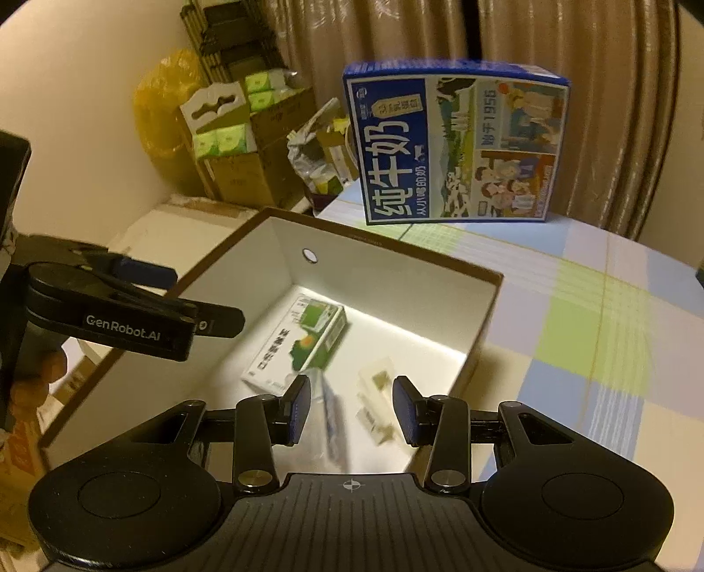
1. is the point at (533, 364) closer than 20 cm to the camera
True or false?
False.
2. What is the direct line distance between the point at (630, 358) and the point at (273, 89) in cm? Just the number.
135.5
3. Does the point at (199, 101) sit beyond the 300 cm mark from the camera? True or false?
False.
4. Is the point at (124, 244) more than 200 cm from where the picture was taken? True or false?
False.
